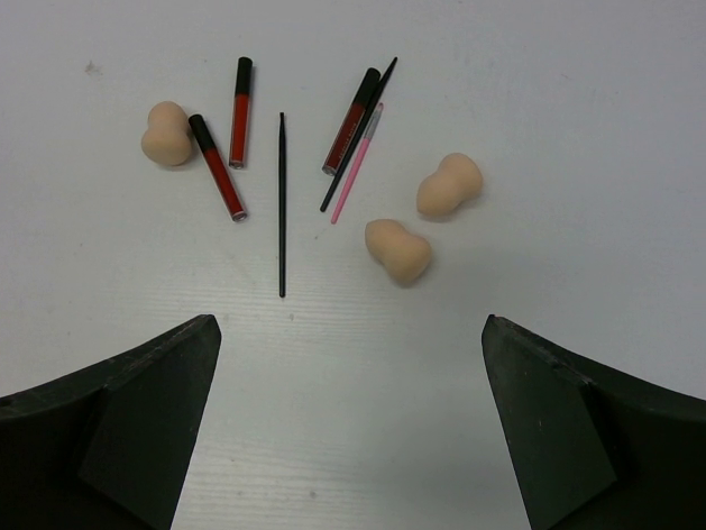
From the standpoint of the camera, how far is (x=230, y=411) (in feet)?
1.095

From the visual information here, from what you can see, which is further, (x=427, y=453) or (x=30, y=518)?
(x=427, y=453)

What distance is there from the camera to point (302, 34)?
40.7 centimetres

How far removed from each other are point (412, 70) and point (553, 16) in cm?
14.3

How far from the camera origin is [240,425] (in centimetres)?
33.2

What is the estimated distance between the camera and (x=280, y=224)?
14.35 inches

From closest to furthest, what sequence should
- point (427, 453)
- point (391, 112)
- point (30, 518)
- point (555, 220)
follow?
point (30, 518) → point (427, 453) → point (555, 220) → point (391, 112)

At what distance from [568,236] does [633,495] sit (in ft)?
1.057

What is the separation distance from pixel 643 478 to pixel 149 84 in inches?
17.71

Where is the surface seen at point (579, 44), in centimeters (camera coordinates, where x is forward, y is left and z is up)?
(39.8, -20.5, 20.0)

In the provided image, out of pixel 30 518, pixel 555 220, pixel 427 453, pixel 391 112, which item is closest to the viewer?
pixel 30 518

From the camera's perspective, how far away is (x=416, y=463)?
32.3 centimetres

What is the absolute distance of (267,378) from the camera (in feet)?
1.110

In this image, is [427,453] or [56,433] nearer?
[56,433]

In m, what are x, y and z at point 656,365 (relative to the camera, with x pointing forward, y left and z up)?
(0.334, -0.229, -0.076)

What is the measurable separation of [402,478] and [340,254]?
175 millimetres

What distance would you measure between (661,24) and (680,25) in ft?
0.054

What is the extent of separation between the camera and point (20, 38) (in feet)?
1.356

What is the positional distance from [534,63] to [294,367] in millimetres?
337

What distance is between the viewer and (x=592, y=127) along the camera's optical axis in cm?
37.9

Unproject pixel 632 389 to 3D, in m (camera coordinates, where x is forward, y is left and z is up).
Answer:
(0.083, -0.053, -0.023)

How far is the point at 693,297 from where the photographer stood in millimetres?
344

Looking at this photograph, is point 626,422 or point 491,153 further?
point 491,153
